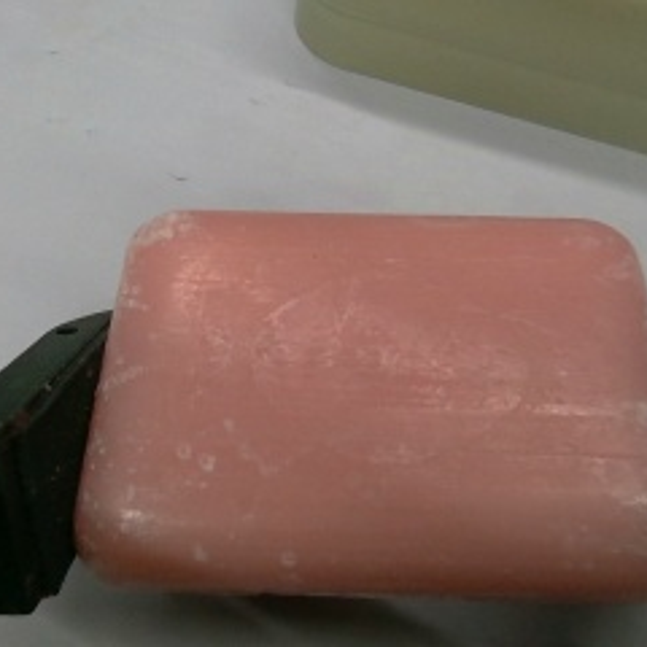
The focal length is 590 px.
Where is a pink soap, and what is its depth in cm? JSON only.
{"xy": [386, 424], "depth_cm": 6.5}
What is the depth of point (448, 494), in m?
0.062
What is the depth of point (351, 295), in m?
0.073
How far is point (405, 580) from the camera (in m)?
0.060
